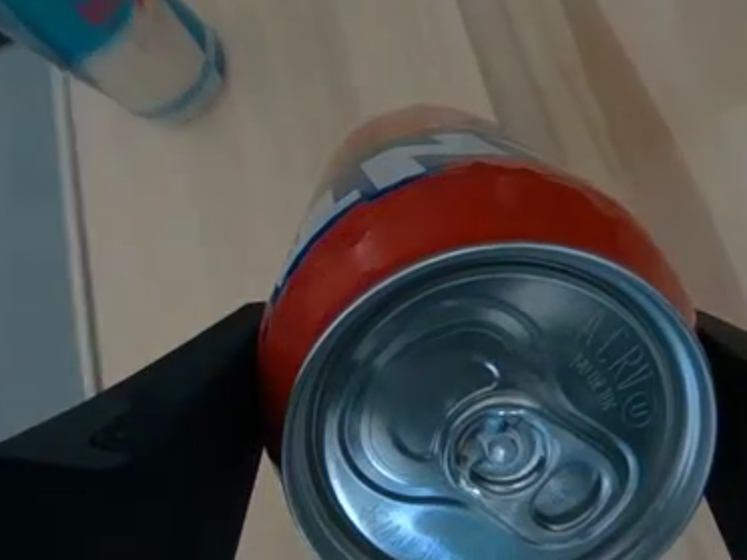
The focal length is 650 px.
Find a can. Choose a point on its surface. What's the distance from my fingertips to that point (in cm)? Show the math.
Where the fingertips would meet: at (488, 342), depth ≈ 11.0 cm
Can: at (488, 392), depth ≈ 7.6 cm
Ahead = object depth − fingertip depth = 7.6 − 11.0 = -3.4 cm
Right of the fingertips ≈ -0.3 cm
Down from the fingertips ≈ 0.0 cm
Straight-line distance = √(ahead² + right² + down²) = √((-3.4)² + (-0.3)² + 0.0²) = 3.4 cm
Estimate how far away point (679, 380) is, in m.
0.08
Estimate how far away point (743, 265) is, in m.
0.27
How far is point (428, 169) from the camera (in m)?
0.09
